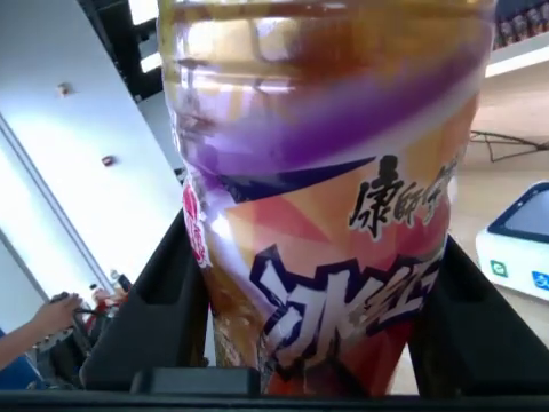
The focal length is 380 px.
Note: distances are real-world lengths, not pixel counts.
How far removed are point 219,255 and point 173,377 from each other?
24 mm

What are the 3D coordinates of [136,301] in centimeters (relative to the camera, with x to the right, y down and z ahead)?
(-2.9, 2.0, 7.9)

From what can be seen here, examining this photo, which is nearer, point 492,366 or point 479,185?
point 492,366

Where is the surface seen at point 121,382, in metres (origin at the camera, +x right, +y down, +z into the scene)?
(-0.026, 0.030, 0.064)

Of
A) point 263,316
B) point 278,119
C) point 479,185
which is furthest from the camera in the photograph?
point 479,185

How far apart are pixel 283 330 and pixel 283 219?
2.7cm

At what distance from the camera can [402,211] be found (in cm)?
6.8

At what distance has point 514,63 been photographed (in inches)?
22.74

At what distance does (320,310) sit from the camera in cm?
7.5

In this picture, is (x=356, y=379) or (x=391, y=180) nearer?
(x=391, y=180)

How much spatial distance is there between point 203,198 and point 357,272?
1.30 inches

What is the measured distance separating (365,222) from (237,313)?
0.036m

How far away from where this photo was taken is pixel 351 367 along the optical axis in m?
0.085

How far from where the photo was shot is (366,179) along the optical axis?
63 mm

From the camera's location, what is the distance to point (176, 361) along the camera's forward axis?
0.068 m

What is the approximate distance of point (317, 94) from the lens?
5.6 cm

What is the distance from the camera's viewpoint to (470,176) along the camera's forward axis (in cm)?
71.4

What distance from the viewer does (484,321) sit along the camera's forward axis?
76 millimetres

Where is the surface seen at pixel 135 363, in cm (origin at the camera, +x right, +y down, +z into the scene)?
(-2.5, 2.8, 6.6)

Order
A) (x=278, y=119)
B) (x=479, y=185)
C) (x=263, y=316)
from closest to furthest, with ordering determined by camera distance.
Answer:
(x=278, y=119) → (x=263, y=316) → (x=479, y=185)

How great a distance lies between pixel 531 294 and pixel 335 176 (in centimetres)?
39.5

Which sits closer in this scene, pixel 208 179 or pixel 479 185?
pixel 208 179
